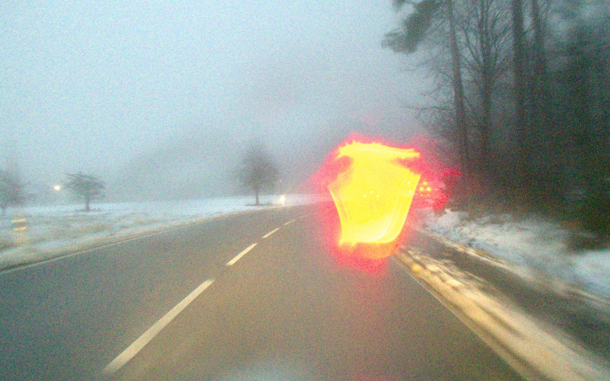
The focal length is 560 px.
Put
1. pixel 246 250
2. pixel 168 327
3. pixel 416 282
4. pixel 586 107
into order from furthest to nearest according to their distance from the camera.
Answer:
pixel 586 107, pixel 246 250, pixel 416 282, pixel 168 327

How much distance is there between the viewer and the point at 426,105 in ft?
139

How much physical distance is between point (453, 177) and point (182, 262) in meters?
35.7

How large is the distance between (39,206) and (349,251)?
279 inches

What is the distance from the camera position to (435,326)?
6.34 m

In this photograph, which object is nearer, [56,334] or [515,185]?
[56,334]

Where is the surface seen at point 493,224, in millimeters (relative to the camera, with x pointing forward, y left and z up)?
(20381, -6951, -1183)

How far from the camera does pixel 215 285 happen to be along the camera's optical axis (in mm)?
8453

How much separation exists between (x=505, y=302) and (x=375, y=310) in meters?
1.76

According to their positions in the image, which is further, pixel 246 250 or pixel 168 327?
pixel 246 250

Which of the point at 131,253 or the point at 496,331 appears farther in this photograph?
the point at 131,253

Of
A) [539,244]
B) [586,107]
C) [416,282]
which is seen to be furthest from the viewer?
[586,107]

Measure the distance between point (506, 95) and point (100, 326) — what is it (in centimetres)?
1371

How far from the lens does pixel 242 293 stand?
26.8 feet

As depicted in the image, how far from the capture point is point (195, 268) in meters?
10.1

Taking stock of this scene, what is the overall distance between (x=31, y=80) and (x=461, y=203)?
2440 cm

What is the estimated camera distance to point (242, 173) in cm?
6007

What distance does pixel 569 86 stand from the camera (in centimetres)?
1789

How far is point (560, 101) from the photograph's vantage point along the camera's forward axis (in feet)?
53.1

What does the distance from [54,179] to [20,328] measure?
6.60 meters

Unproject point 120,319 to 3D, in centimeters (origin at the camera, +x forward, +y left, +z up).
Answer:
(636, 210, -140)

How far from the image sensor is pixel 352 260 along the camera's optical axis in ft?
40.6

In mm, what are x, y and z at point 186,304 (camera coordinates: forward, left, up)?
(7125, 1518, -1382)
